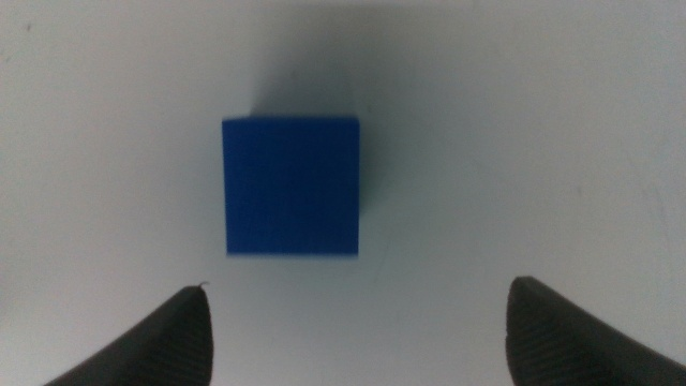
In the gripper's forward direction, the gap from the tips to the blue cube near (x=291, y=187) measures 65 millimetres.
The up/down offset of the blue cube near (x=291, y=187) from the tool axis, in the tool frame, is 8 millimetres up.
The left/right gap between the gripper fingers and the blue cube near (x=291, y=187) measures 23 millimetres left.
